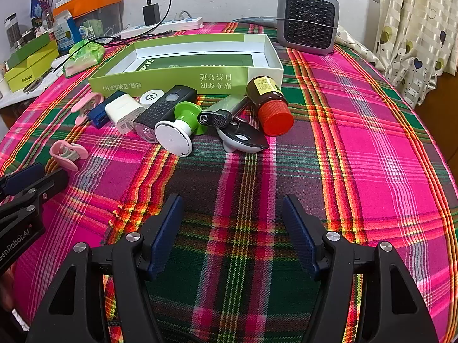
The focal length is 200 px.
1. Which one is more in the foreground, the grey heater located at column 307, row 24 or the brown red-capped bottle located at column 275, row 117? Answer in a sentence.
The nearer to the camera, of the grey heater located at column 307, row 24 and the brown red-capped bottle located at column 275, row 117, is the brown red-capped bottle.
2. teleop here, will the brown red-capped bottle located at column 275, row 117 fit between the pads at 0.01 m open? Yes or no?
no
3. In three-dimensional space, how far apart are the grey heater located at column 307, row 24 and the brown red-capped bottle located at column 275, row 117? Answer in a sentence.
The direct distance between the grey heater located at column 307, row 24 and the brown red-capped bottle located at column 275, row 117 works out to 263 mm.
